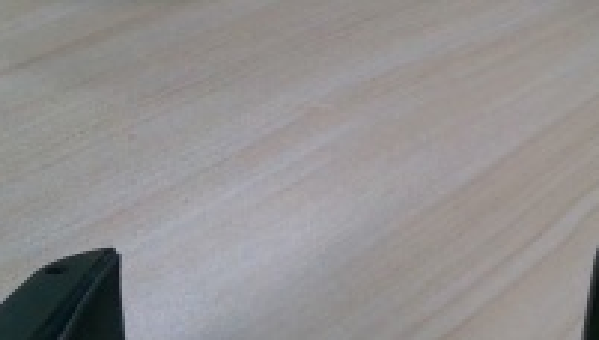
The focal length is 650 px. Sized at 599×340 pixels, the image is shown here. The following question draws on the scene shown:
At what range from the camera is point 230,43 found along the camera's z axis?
179 millimetres

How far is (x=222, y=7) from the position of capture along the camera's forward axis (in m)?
0.185

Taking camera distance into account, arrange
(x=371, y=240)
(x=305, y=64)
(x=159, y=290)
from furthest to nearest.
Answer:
(x=305, y=64), (x=371, y=240), (x=159, y=290)

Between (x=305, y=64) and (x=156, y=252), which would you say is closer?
(x=156, y=252)

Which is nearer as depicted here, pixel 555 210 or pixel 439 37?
pixel 555 210

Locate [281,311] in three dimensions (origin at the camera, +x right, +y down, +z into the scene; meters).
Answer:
(-0.004, 0.031, 0.141)

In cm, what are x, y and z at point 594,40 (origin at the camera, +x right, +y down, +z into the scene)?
(9.7, -4.2, 22.1)

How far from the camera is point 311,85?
0.178 metres

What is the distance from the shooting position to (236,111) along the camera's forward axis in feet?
0.548

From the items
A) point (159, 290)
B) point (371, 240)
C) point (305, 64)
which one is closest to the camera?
point (159, 290)

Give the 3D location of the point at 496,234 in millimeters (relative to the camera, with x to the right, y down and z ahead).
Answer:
(51, 17, 167)

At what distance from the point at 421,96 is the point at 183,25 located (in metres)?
0.068

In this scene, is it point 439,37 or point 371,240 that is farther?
point 439,37

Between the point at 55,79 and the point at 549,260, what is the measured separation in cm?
13.2

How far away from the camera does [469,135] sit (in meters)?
0.183

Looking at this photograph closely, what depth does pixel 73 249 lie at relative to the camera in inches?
5.38

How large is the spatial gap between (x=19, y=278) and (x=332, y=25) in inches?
4.37

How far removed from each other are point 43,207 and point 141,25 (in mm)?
59

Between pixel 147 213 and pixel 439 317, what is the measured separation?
0.236ft

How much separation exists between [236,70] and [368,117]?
3.7 cm

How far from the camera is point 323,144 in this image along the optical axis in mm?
169

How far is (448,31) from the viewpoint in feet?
0.669

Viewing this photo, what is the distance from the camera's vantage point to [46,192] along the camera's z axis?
142 millimetres
